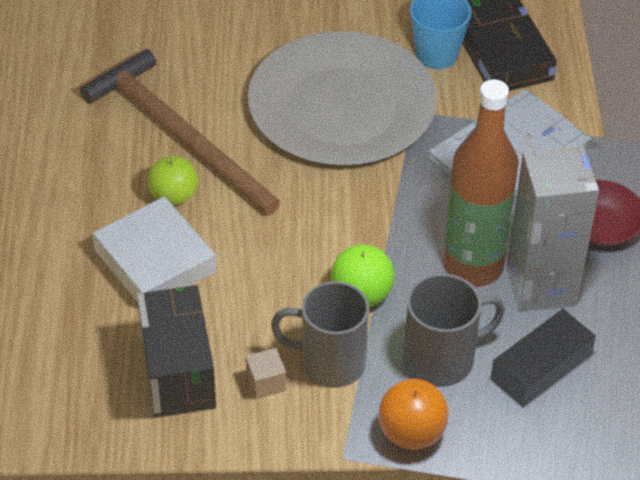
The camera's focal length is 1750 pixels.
Operator: Given 0.9 meters, is the spot at pixel <519, 200> nearer the camera than that?
Robot: no
Operator: distance camera the plate at <342, 97>
Robot: approx. 2.35 meters
Operator: What's the distance from my viewpoint to the box at <177, 351>?
Robot: approx. 1.98 meters
Operator: Give me the range from the camera to the mug at <327, 348>.
Robot: approx. 1.99 meters
Operator: Can you measure the plate at <342, 97> to the cube at <266, 373>?
Robot: approx. 0.49 meters
Operator: How far off is the cube at <266, 373> from whoever took this picture?
Robot: approx. 2.01 meters
